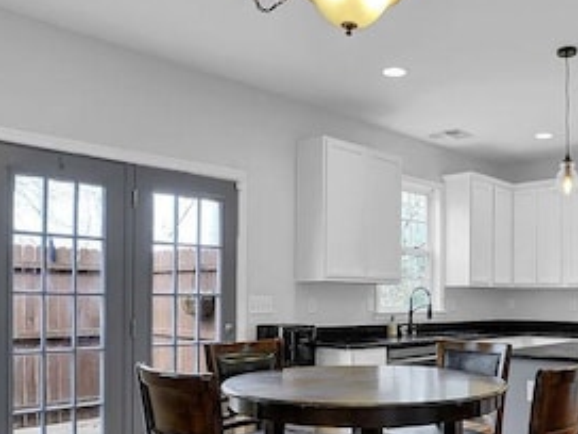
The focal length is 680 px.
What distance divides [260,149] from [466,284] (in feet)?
8.23

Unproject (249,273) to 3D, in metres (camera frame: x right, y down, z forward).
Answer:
(-0.25, 0.41, 4.86)

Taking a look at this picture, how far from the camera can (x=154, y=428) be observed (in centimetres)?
210

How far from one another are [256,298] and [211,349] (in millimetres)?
1814

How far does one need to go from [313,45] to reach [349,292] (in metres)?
2.19

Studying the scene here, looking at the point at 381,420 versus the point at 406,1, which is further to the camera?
the point at 406,1

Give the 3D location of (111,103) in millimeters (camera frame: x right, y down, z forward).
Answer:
(-1011, -651, 4307)

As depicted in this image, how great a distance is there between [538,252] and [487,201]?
0.75 m

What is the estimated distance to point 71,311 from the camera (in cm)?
405

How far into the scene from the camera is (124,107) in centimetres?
436

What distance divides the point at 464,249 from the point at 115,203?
337 cm

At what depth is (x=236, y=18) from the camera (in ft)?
12.6

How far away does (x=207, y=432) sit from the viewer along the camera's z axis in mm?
1869

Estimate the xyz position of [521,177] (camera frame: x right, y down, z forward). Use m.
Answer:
(2.61, -0.44, 7.32)

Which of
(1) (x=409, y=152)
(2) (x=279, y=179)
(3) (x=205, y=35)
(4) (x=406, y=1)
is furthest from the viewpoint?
(1) (x=409, y=152)

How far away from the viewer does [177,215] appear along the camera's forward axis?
4523 millimetres

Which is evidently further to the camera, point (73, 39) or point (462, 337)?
point (462, 337)

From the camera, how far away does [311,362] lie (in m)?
4.85

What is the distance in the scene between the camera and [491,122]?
567 cm

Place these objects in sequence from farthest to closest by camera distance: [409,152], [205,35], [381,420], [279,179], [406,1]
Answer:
[409,152]
[279,179]
[205,35]
[406,1]
[381,420]

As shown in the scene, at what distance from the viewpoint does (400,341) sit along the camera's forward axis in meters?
5.29

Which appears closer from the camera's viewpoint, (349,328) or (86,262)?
(86,262)

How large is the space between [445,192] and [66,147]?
3.67 metres
